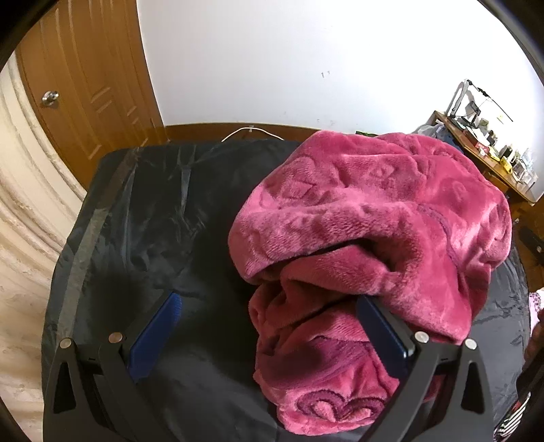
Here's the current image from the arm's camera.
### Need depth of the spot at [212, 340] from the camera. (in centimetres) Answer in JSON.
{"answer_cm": 18.3}

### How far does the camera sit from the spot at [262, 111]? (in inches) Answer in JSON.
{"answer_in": 42.3}

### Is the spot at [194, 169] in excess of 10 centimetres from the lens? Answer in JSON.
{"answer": true}

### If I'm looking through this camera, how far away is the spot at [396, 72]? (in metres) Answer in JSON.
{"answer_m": 0.658}

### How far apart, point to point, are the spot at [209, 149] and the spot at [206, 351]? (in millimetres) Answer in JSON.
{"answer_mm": 285}

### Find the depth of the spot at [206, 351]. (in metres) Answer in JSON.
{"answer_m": 0.176}

